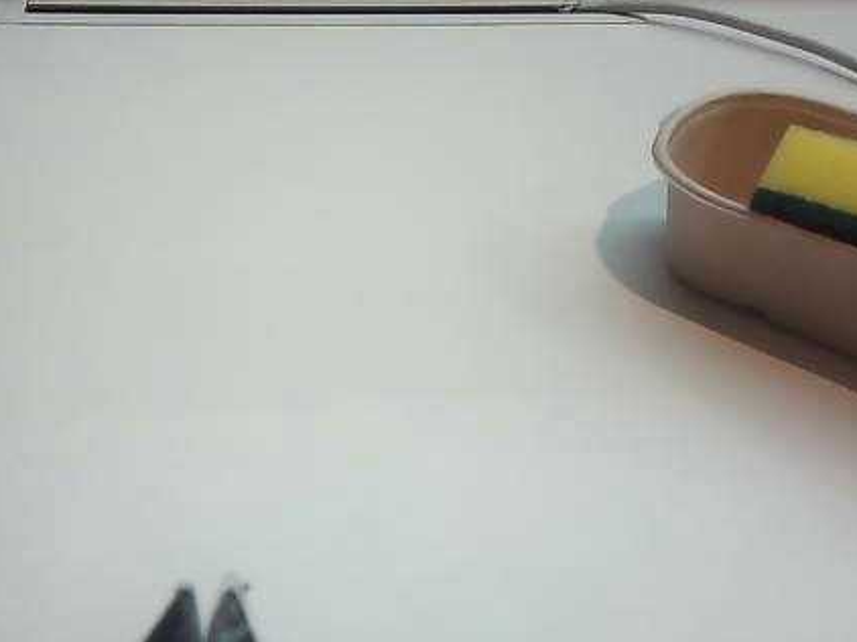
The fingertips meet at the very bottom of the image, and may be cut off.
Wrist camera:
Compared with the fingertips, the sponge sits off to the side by 186 mm right.
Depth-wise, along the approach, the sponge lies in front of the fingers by 210 mm.
